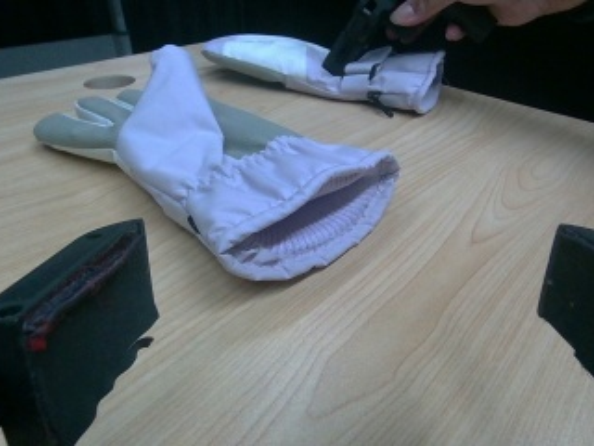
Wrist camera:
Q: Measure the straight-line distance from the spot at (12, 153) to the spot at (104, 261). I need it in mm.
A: Close to 273 millimetres.
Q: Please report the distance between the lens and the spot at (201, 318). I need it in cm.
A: About 16.8 centimetres from the camera.
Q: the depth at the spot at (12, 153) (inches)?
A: 11.4 inches, roughly.
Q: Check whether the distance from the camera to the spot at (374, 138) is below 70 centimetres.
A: yes
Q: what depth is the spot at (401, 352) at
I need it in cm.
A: About 15.6 centimetres from the camera.
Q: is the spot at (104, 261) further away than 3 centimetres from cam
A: yes
